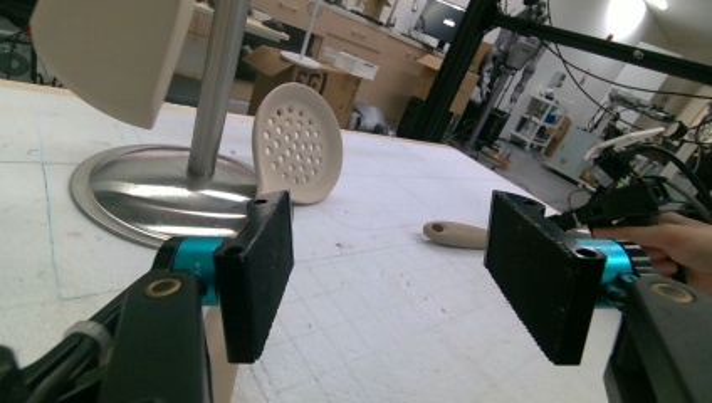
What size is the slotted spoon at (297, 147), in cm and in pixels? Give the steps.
Actual size ≈ 10.2 cm
Edges: (297, 83), (297, 202)
Apparent size = 202 − 83 = 119 px
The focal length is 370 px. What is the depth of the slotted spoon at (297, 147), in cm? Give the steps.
Distance from the camera = focal length × actual size ÷ apparent size = 370 × 10.2 ÷ 119 = 31.7 cm
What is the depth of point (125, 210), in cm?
21.9
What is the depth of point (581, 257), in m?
0.068
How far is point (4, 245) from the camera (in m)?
0.173
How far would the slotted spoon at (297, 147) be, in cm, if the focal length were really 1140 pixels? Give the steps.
Distance from the camera = focal length × actual size ÷ apparent size = 1140 × 10.2 ÷ 119 = 97.7 cm
